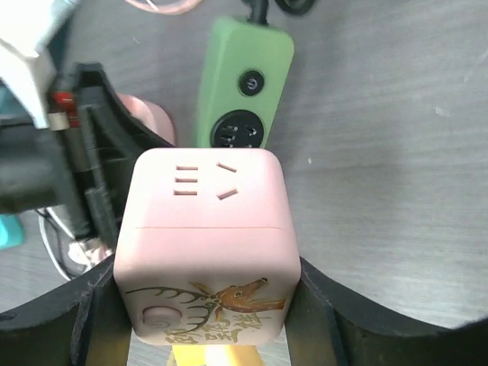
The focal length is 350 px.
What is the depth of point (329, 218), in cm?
28.1
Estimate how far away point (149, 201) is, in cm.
11.5
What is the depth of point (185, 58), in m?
0.356
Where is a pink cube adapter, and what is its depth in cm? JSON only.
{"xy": [207, 263], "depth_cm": 10.0}
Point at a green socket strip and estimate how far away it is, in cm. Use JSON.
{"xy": [248, 55], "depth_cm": 21.1}
